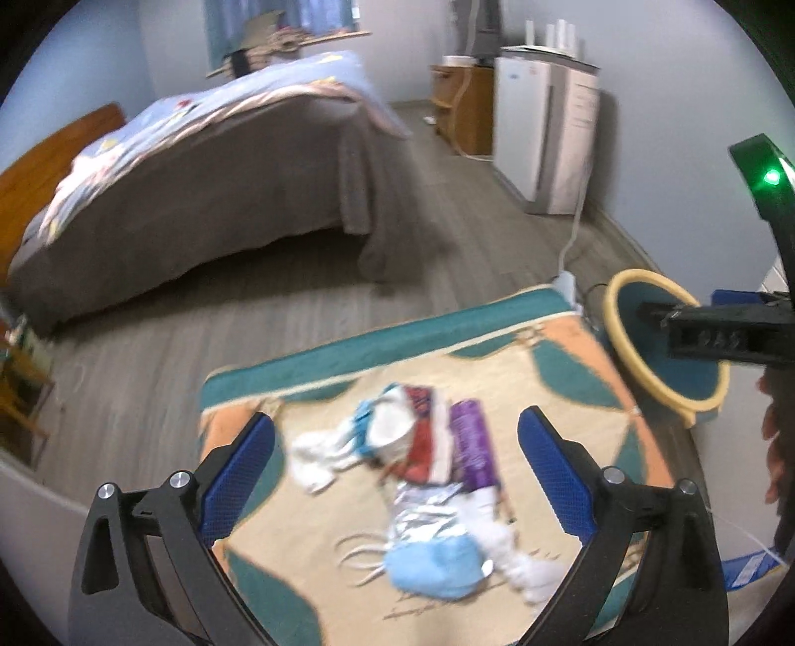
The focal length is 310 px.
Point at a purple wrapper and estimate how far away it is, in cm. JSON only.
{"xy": [472, 442], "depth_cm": 26.2}
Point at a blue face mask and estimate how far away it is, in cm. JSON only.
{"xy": [432, 567], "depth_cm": 18.5}
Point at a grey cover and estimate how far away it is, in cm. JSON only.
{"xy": [223, 179], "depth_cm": 58.4}
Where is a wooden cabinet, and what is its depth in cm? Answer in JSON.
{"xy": [461, 109], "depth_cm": 118.4}
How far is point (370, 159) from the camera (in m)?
0.593
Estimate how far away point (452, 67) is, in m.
1.032
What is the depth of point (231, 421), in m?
0.306
